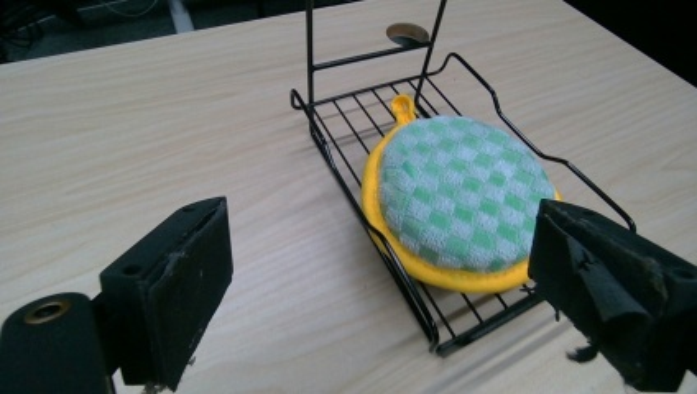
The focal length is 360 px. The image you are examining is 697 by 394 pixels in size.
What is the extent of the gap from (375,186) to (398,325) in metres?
0.087

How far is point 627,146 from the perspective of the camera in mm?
323

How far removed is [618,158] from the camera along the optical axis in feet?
1.029

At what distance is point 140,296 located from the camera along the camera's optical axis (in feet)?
0.196

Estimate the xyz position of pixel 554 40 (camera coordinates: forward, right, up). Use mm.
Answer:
(420, 244, 187)

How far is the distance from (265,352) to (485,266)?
0.132 m

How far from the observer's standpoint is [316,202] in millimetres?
267

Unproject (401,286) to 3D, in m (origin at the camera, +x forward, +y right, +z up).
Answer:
(0.230, 0.034, -0.058)

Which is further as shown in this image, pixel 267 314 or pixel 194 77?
pixel 194 77

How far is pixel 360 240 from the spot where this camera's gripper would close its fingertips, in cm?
14.0

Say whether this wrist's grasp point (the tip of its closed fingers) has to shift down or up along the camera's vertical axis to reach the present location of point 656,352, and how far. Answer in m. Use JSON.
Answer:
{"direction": "down", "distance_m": 0.019}

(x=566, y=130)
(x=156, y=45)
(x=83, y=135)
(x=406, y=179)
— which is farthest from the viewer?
(x=156, y=45)

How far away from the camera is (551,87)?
367 mm

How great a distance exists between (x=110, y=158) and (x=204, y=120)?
0.077m

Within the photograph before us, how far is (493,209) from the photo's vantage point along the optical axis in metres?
0.198

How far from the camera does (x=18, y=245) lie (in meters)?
0.232

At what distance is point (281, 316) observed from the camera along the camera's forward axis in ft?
0.716

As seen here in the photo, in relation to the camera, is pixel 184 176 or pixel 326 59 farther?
pixel 326 59

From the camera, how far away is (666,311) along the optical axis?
60mm

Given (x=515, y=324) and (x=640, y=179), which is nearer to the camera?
(x=515, y=324)

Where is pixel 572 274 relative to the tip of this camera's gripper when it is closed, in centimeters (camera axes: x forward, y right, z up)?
(-3.4, 4.0, -1.0)

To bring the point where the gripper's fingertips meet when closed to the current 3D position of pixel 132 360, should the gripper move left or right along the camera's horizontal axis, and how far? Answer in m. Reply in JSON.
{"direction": "left", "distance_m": 0.048}

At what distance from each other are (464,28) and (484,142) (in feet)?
0.855

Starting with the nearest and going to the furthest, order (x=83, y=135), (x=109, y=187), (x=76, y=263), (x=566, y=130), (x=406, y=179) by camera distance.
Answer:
(x=406, y=179)
(x=76, y=263)
(x=109, y=187)
(x=83, y=135)
(x=566, y=130)

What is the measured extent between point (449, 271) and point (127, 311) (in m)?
0.159

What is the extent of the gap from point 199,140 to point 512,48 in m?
0.350

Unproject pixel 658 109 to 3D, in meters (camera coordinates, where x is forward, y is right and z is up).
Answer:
(0.359, 0.314, 0.090)
